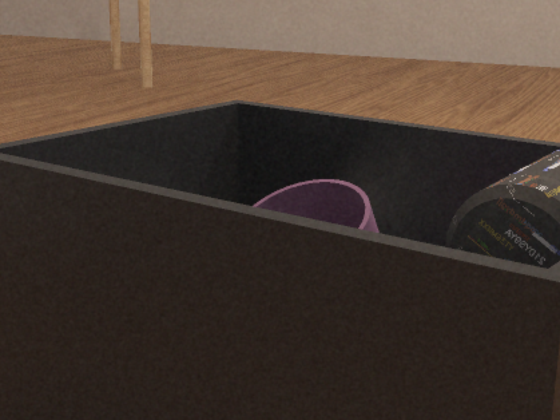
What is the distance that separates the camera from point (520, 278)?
36.2cm

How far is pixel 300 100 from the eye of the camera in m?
2.17

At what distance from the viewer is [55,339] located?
1.824 ft

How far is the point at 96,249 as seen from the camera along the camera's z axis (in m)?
0.52

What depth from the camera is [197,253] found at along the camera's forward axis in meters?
0.47

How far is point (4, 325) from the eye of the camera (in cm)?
58.5

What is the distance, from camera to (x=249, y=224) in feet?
1.45

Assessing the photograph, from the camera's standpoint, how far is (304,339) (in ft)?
1.43
